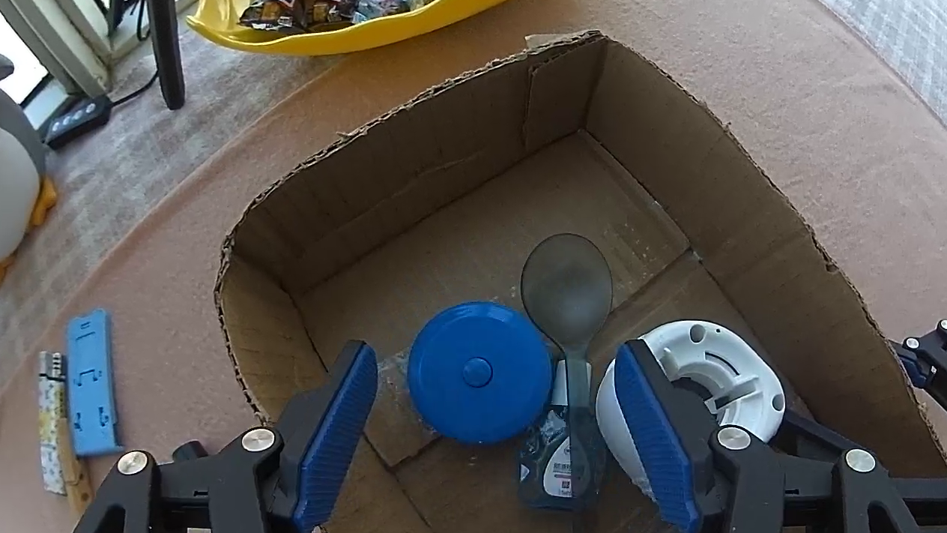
The breadth of the blue round lid is about 5.0 cm.
In this photo, of the grey translucent spoon and the small dark packet located at x=278, y=4, the more distant one is the small dark packet.
Given the cardboard box and the blue round lid, the farther one from the lens is the cardboard box.
